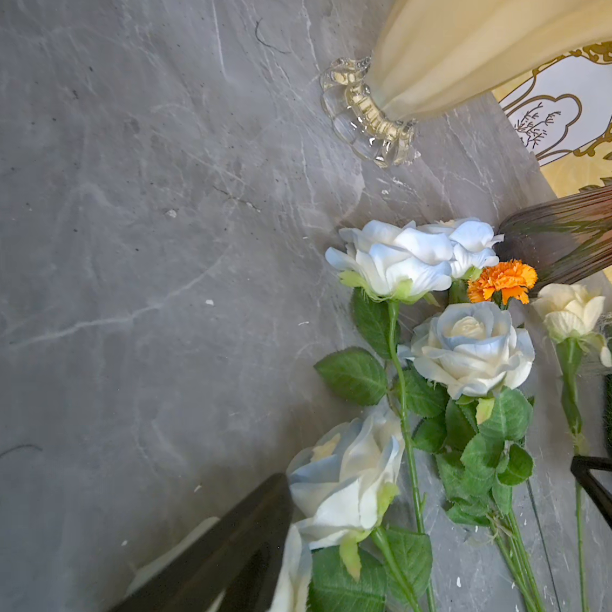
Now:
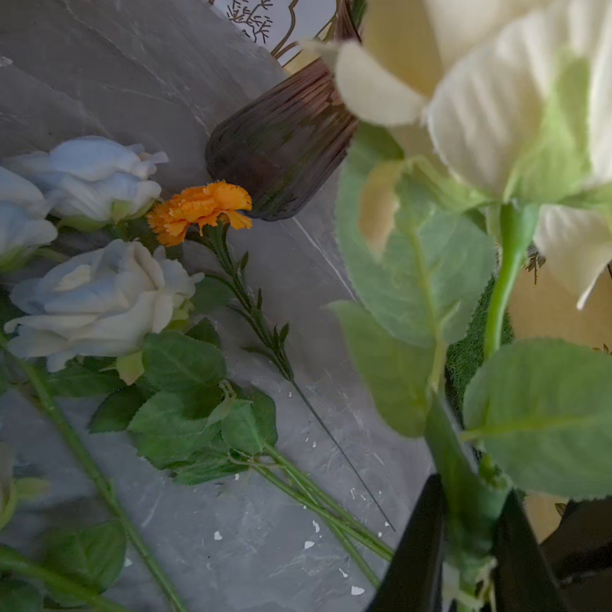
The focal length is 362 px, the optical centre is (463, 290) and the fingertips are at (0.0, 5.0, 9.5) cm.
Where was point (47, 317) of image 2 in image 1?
[452, 353]
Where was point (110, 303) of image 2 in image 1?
[497, 357]
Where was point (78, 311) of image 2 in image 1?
[477, 356]
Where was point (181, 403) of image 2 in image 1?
[485, 449]
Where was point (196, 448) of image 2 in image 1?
[479, 493]
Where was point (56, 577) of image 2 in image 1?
[396, 569]
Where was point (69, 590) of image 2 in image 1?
[401, 585]
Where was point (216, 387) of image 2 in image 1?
[504, 444]
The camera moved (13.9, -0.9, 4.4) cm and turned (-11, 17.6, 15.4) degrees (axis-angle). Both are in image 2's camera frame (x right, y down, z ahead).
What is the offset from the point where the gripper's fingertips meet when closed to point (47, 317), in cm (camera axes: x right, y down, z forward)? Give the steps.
Same point in image 1: (452, 353)
Lens distortion: small
Corrected for the turn = (452, 353) rotated by (11, -17.6, -15.4) degrees = (347, 301)
Parallax in x = 347 - 47 = 300 px
Pixels from centre = 347 - 463 = -116 px
Depth = (focal length · move right - pixels from centre · move ahead) / parallax = (362 · 13.9 - (-116) · 4.4) / 300 = (5031.8 - (-510.4)) / 300 = 5542.2 / 300 = 18.5 cm
Right of the camera = (x - centre x) · depth / focal length = (47 - 463) · 18.5 / 362 = -21.3 cm
Down from the camera = (y - centre y) · depth / focal length = (317 - 290) · 18.5 / 362 = 1.4 cm
From the fingertips = (right, down, depth) - fingertips = (-21.3, 1.4, 18.5) - (0.0, 5.0, 9.5) = (-21.3, -3.6, 9.0) cm
Between the fingers? no
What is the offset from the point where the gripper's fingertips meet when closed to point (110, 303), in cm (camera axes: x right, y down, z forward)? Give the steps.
Same point in image 1: (497, 357)
Lens distortion: small
Corrected for the turn = (497, 357) rotated by (11, -17.6, -15.4) degrees = (393, 291)
Parallax in x = 393 - 110 = 283 px
Pixels from centre = 393 - 463 = -70 px
Depth = (focal length · move right - pixels from centre · move ahead) / parallax = (362 · 13.9 - (-70) · 4.4) / 283 = (5031.8 - (-308)) / 283 = 5339.8 / 283 = 18.9 cm
Right of the camera = (x - centre x) · depth / focal length = (110 - 463) · 18.9 / 362 = -18.4 cm
Down from the camera = (y - centre y) · depth / focal length = (303 - 290) · 18.9 / 362 = 0.7 cm
From the fingertips = (right, down, depth) - fingertips = (-18.4, 0.7, 18.9) - (0.0, 5.0, 9.5) = (-18.4, -4.3, 9.4) cm
Between the fingers? no
